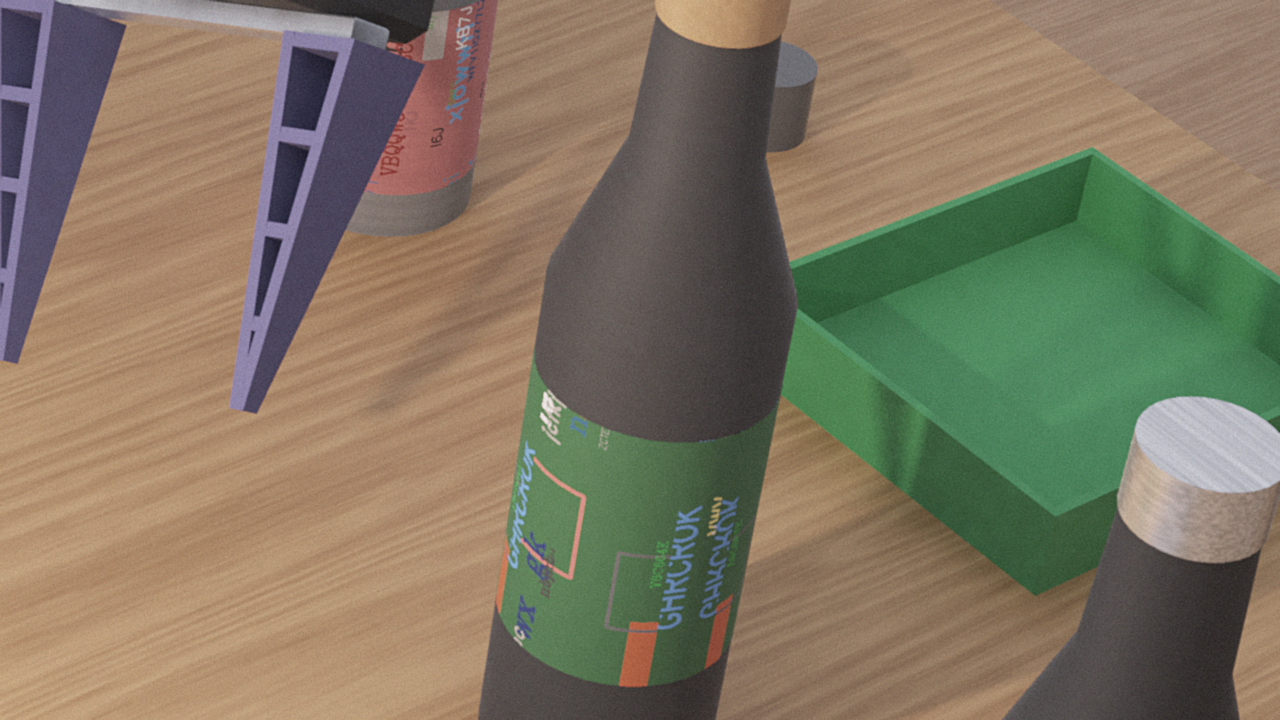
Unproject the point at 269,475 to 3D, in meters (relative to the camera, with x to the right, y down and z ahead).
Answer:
(-0.101, 0.031, 1.104)

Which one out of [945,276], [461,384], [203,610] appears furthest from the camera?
[945,276]

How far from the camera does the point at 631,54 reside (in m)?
1.308

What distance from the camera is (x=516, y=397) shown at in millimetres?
1149

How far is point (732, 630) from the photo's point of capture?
1.009 meters

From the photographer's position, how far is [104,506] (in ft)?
3.555

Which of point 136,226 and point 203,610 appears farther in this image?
point 136,226

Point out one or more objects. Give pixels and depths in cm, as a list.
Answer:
- tray (1028,351): 119.8 cm

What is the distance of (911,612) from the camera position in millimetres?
1095

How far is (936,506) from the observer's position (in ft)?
3.705

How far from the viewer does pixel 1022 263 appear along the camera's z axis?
4.054 ft

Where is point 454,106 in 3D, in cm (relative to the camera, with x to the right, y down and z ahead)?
(-5.4, -7.4, 118.6)

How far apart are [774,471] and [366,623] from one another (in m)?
0.139

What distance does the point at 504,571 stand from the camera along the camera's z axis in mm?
1001

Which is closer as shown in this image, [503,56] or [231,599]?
[231,599]

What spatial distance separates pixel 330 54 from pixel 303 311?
0.194 feet

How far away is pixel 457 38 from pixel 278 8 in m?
0.235

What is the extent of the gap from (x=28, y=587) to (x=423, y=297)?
17.8cm
